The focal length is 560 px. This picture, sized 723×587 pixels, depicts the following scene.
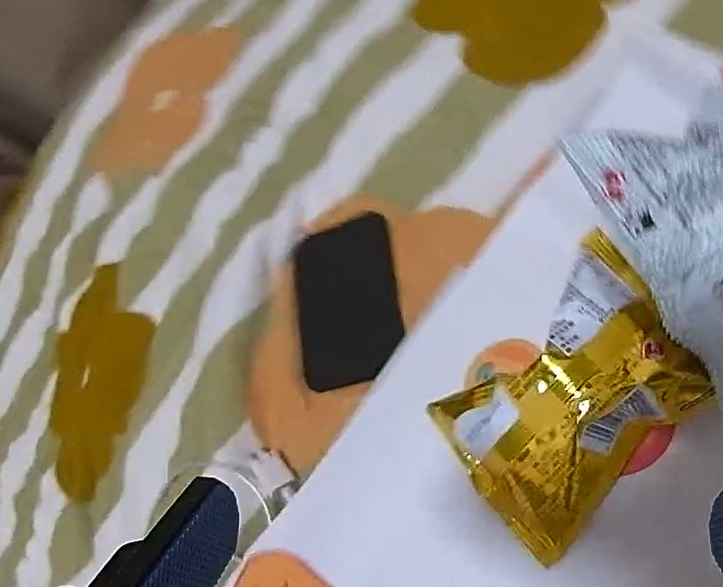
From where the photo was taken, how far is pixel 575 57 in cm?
48.1

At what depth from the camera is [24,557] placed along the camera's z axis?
658 mm

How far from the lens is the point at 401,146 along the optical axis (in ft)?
1.793

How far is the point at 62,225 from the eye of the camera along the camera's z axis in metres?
0.806

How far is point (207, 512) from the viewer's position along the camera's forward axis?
9.7cm

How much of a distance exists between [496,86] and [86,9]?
89.3cm

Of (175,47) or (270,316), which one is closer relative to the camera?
(270,316)

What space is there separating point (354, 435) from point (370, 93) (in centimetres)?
42.7

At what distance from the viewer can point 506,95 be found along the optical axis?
506 millimetres

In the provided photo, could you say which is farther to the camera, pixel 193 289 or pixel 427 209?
pixel 193 289

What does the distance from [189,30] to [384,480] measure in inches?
32.07

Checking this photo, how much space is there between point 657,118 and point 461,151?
27.6 cm

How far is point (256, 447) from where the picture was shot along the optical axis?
513 mm

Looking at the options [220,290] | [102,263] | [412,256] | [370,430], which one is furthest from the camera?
[102,263]

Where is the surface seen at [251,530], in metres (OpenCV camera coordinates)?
(-0.108, 0.212, 0.477)

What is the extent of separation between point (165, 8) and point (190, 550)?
1021mm

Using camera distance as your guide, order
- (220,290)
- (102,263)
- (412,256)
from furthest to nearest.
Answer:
1. (102,263)
2. (220,290)
3. (412,256)

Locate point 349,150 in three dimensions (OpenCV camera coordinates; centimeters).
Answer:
(-1.6, -14.9, 57.8)

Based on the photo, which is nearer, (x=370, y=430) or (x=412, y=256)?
(x=370, y=430)

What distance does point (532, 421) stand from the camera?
19.2cm

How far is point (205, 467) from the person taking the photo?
514 mm

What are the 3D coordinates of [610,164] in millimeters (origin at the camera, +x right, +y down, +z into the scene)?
(84, -46, 177)

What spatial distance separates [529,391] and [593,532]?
73mm
